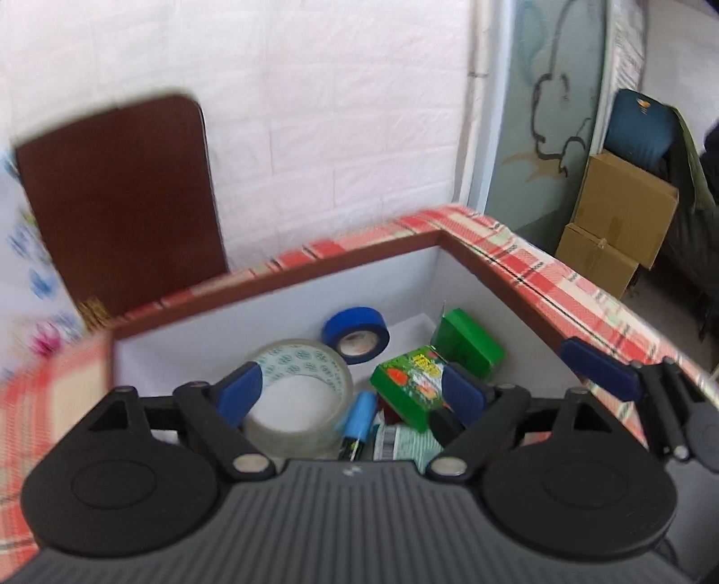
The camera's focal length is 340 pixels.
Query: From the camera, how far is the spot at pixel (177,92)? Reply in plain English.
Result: The spot at pixel (177,92) has a depth from the camera of 27.1 centimetres.
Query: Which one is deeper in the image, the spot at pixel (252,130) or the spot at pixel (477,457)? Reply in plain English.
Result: Of the two, the spot at pixel (477,457) and the spot at pixel (252,130), the farther is the spot at pixel (252,130).
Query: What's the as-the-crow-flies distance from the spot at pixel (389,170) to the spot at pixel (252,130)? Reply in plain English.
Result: Measured in 3D, the distance from the spot at pixel (389,170) to the spot at pixel (252,130) is 24.6 centimetres.
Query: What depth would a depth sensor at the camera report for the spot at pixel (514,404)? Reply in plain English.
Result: The spot at pixel (514,404) sits 8.3 centimetres from the camera.
